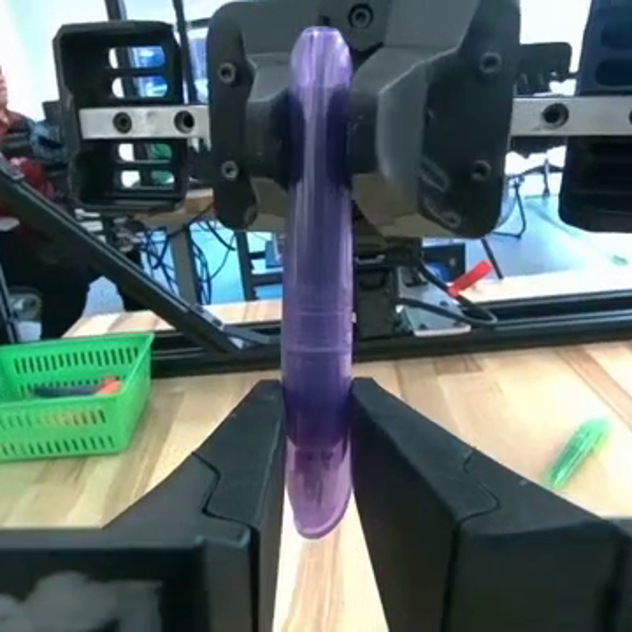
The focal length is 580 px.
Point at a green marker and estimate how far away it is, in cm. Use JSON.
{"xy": [592, 432], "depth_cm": 37.4}
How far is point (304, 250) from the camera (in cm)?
9.6
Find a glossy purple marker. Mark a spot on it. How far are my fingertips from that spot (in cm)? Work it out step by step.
Where the fingertips would meet: at (326, 409), depth ≈ 10.9 cm
Glossy purple marker: at (318, 227), depth ≈ 9.5 cm
Forward = object depth - fingertip depth = 9.5 - 10.9 = -1.4 cm
Right of the fingertips ≈ -0.3 cm
Down from the fingertips ≈ -3.2 cm
Distance = √(forward² + right² + down²) = √((-1.4)² + (-0.3)² + (-3.2)²) = 3.5 cm
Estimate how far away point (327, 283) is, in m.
0.096
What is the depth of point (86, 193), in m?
0.186
